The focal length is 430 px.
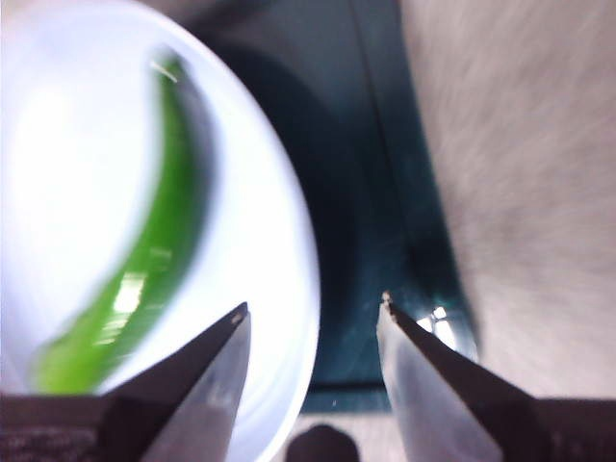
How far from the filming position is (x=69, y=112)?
0.210 meters

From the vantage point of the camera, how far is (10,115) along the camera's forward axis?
23.0 cm

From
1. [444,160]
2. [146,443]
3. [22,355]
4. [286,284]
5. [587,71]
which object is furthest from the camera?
[22,355]

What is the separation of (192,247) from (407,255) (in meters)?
0.090

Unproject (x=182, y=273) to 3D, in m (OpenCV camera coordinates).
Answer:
(-0.056, 0.019, 0.183)

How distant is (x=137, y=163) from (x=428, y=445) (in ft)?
0.543

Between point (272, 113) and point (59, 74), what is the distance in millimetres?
120

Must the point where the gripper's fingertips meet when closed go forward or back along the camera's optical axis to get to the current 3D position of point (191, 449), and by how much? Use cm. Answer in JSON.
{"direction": "back", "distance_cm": 3.9}

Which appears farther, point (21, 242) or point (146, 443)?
point (21, 242)

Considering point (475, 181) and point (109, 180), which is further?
point (109, 180)

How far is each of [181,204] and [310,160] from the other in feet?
0.174

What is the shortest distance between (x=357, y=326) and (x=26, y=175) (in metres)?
0.195

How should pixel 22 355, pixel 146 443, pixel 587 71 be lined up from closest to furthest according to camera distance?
1. pixel 146 443
2. pixel 587 71
3. pixel 22 355

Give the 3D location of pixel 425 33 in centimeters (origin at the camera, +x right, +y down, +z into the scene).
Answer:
(3.4, -6.2, 13.6)

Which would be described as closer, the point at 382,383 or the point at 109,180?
the point at 382,383

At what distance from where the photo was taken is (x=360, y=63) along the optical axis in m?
0.144

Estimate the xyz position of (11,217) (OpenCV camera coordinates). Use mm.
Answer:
(-167, -7, 239)

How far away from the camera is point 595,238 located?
127 mm

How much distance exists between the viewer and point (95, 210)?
0.213m

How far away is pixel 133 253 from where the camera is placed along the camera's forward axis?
0.170 meters

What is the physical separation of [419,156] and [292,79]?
54mm

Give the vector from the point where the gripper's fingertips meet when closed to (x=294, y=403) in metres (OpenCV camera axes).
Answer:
(-0.008, 0.030, 0.027)

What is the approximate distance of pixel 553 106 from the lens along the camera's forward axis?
0.411 feet

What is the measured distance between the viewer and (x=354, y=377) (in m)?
0.166

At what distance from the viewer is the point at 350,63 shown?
0.146m

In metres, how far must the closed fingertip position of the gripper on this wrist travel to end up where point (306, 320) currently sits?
0.026

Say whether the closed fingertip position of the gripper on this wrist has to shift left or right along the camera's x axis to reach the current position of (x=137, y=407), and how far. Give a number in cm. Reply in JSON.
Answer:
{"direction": "left", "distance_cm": 2.7}
